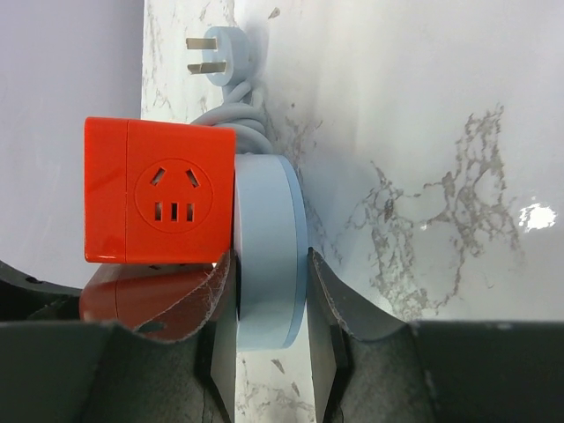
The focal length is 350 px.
is the plug at (224, 46) down or up from the orange-red cube socket at (159, 176) in the frame

up

Which way does the plug at (224, 46) need to move relative to the camera to reach the orange-red cube socket at (159, 176), farther or closer?

closer

is a 0.1 m opening between the fingers too small for the orange-red cube socket at (159, 176)? (yes/no)

No

Right or left? Which way must the orange-red cube socket at (159, 176) be moved for it to appear horizontally centred in the photo?

right

